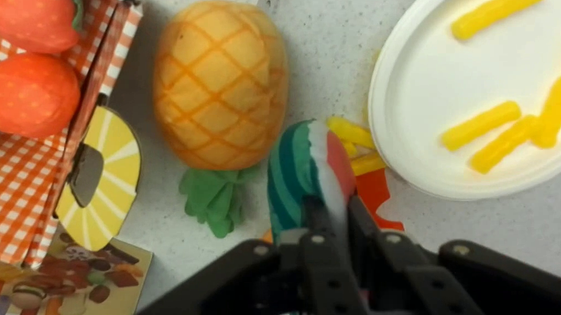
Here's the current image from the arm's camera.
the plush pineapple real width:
0.07 metres
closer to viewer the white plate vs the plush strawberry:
the plush strawberry
